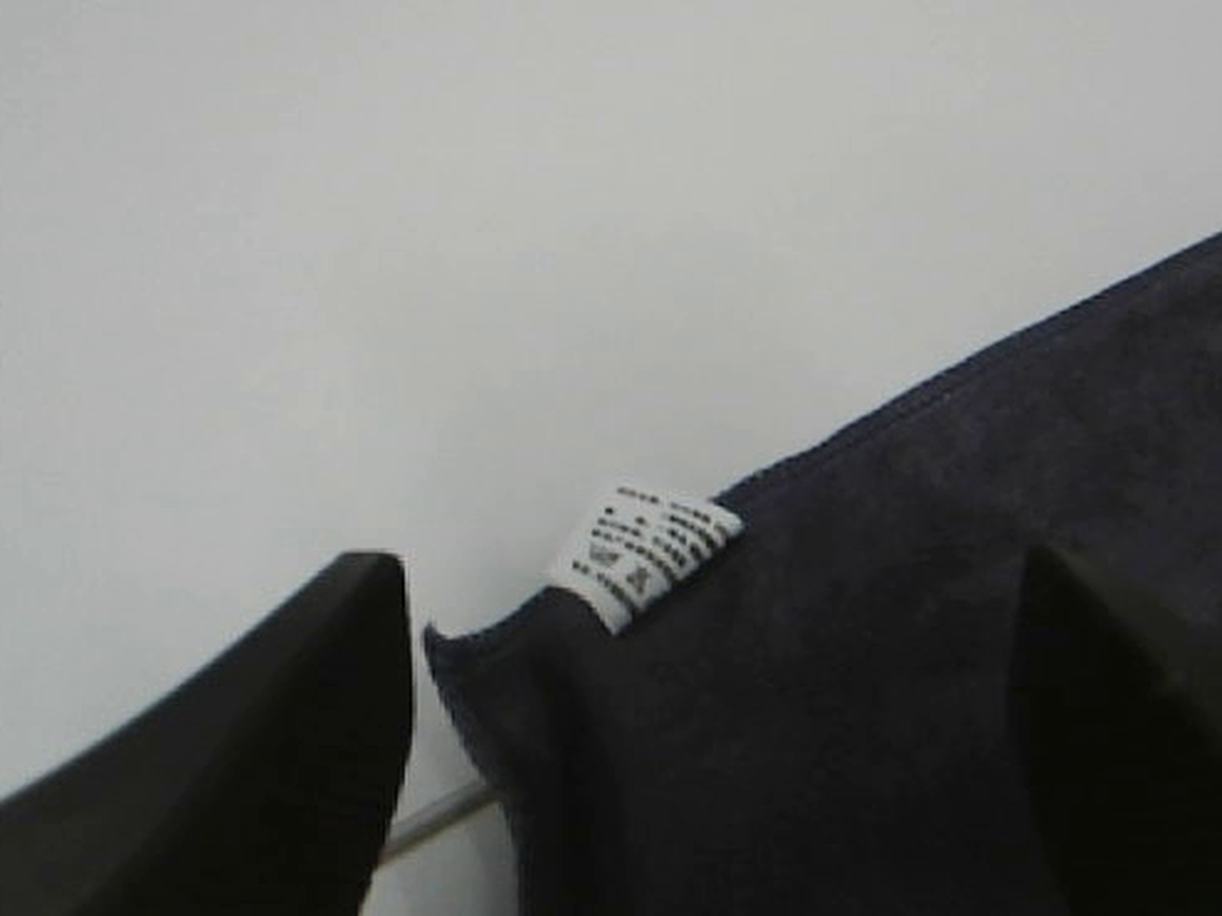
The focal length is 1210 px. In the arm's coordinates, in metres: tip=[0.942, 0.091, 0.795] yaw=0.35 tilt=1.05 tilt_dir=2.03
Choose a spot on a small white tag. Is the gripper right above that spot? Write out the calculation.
Small white tag: pixel (645, 551)
Going straight down, the gripper lands at: (795, 863)
Gap right in the image ≈ -0.024 m
Gap up in the image ≈ 0.051 m
Image right, in the arm's axes = (cos(yaw), sin(yaw)) = (cos(0.35), sin(0.35)) = (0.939, 0.343)
Image up, in the arm's axes = (-sin(yaw), cos(yaw)) = (-0.343, 0.939)
Move = gap right × image right + gap up × image up = -0.024 × (0.939, 0.343) + 0.051 × (-0.343, 0.939) = (-0.040, 0.040) m
New position = tip + move = (0.942, 0.091) + (-0.040, 0.040) = (0.902, 0.131) m
Length of the move = √((-0.040)² + 0.040²) = 0.057 m
Lined up (within 0.02 m)? 0.057 ≥ 0.02, so no
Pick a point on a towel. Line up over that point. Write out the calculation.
Towel: pixel (1107, 519)
Going straight down, the gripper lands at: (795, 863)
Gap right in the image ≈ 0.056 m
Gap up in the image ≈ 0.054 m
Image right, in the arm's axes = (cos(yaw), sin(yaw)) = (cos(0.35), sin(0.35)) = (0.939, 0.343)
Image up, in the arm's axes = (-sin(yaw), cos(yaw)) = (-0.343, 0.939)
Move = gap right × image right + gap up × image up = 0.056 × (0.939, 0.343) + 0.054 × (-0.343, 0.939) = (0.034, 0.070) m
New position = tip + move = (0.942, 0.091) + (0.034, 0.070) = (0.976, 0.161) m
Length of the move = √(0.034² + 0.070²) = 0.078 m
Lined up to begin with (within 0.02 m)? 0.078 ≥ 0.02, so no
